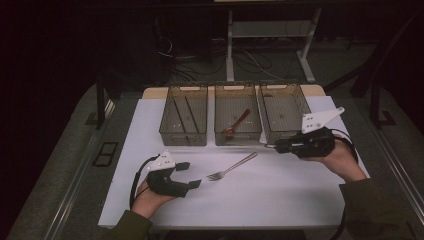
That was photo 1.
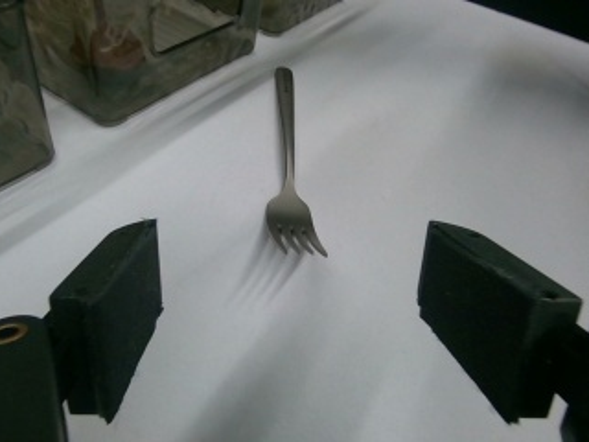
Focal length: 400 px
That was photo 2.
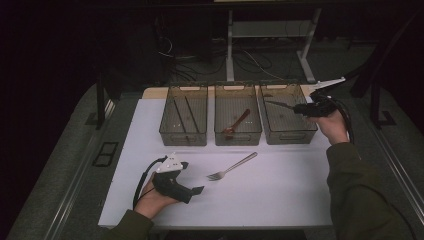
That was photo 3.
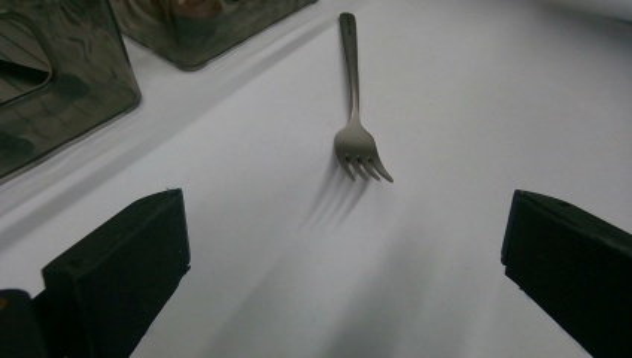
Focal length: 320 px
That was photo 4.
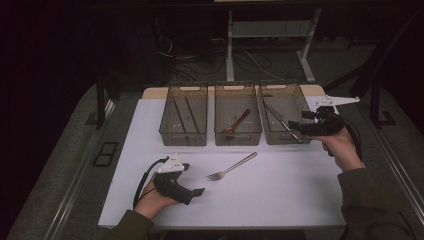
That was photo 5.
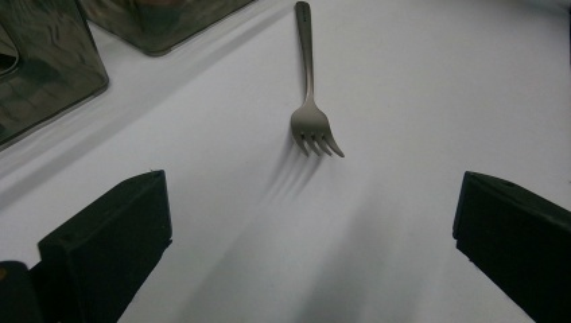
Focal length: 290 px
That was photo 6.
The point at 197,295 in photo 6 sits 0.115 m from the camera.
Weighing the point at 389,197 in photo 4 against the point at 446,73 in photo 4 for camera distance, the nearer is the point at 389,197 in photo 4.
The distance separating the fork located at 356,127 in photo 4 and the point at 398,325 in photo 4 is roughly 0.107 m.
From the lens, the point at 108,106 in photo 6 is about 0.164 m away.
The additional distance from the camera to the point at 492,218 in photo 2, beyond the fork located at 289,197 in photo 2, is 0.034 m.
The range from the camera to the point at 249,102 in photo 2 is 0.264 m.
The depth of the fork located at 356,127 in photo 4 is 0.187 m.
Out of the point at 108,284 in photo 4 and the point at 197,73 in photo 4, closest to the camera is the point at 108,284 in photo 4.
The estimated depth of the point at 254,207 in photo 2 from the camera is 0.203 m.
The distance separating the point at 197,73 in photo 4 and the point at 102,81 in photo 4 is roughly 0.058 m.
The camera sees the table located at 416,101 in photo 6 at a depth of 0.204 m.
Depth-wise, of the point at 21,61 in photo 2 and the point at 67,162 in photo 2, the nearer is the point at 21,61 in photo 2.
